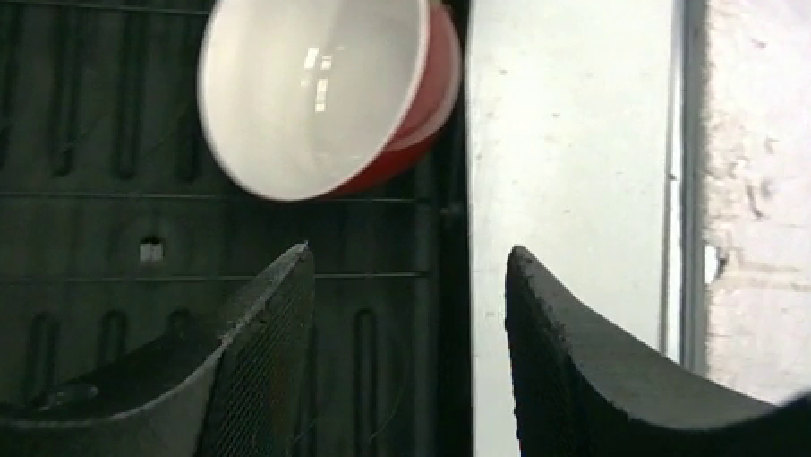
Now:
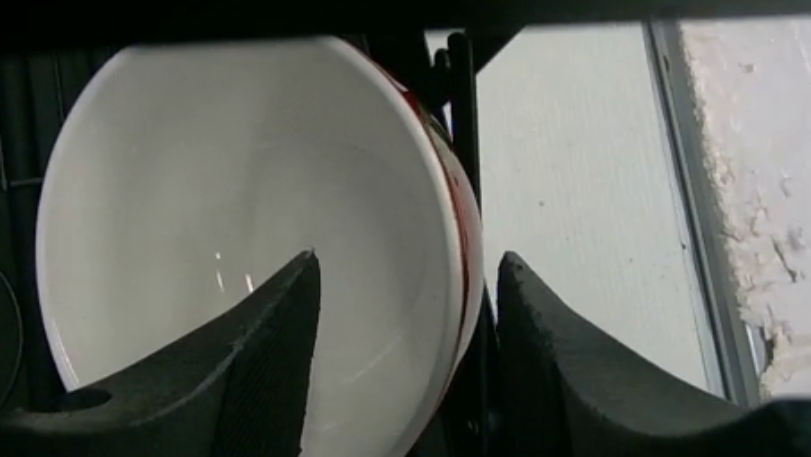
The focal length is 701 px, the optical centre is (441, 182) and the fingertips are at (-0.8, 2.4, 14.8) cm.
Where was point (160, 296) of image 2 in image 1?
[273, 104]
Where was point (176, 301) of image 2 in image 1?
[283, 108]
